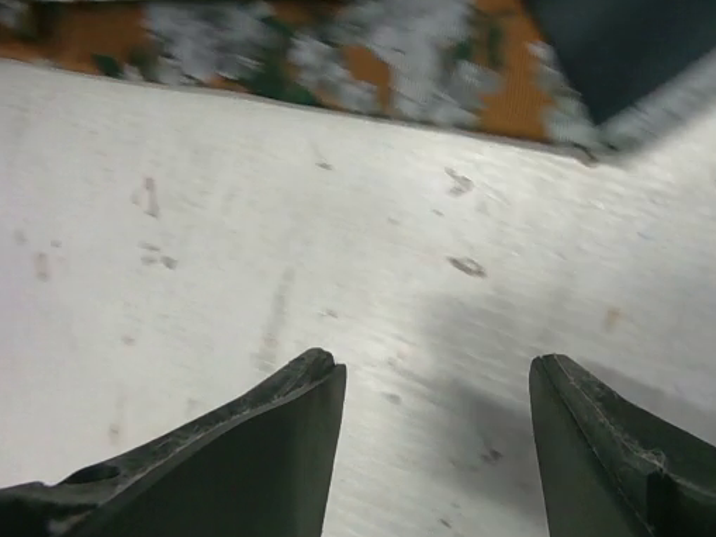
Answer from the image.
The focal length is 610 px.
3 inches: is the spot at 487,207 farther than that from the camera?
yep
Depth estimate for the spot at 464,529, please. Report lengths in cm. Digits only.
17.3
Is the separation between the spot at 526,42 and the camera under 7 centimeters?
nope
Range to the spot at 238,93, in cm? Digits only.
21.1
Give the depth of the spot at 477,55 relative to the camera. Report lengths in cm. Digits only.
16.9
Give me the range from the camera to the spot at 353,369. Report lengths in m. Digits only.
0.190
